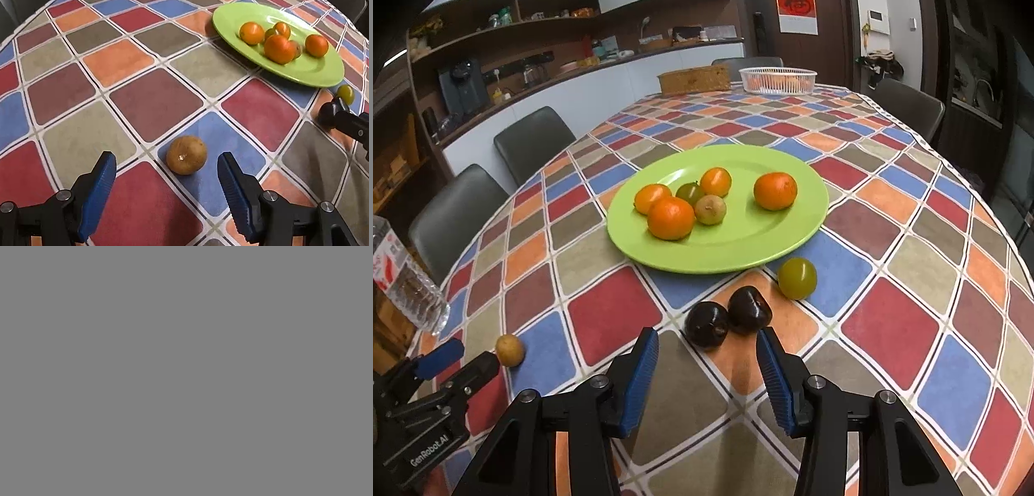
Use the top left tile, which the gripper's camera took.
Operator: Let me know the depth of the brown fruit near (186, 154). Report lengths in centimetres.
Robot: About 13.3 cm.
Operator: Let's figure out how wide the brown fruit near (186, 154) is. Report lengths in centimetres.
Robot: Approximately 2.8 cm.
